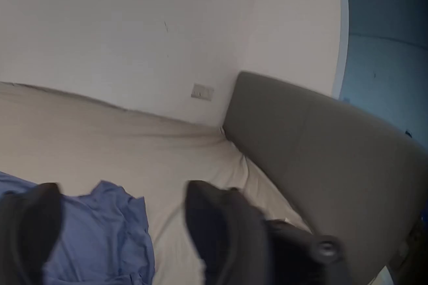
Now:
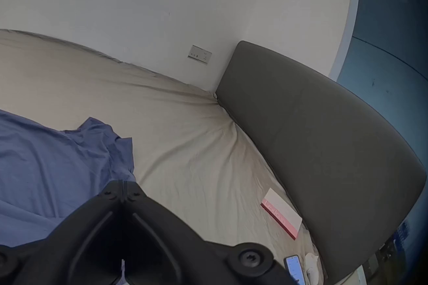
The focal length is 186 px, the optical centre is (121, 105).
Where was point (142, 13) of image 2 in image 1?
[142, 59]
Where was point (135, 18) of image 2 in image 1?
[135, 65]
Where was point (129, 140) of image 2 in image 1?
[141, 199]
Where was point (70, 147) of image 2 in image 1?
[85, 213]
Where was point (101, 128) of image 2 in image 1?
[113, 191]
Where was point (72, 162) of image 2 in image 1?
[88, 227]
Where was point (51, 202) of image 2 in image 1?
[72, 267]
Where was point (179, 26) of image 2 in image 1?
[179, 68]
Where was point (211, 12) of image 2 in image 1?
[208, 49]
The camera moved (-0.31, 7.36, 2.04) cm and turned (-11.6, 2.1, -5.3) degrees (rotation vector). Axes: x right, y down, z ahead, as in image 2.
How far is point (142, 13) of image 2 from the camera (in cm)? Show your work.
In image 1: (142, 59)
Lens distortion: too large to triangulate
Estimated depth ~ 120.4 cm
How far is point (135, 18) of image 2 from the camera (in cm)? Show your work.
In image 1: (135, 65)
Lens distortion: too large to triangulate
Estimated depth ~ 122.3 cm
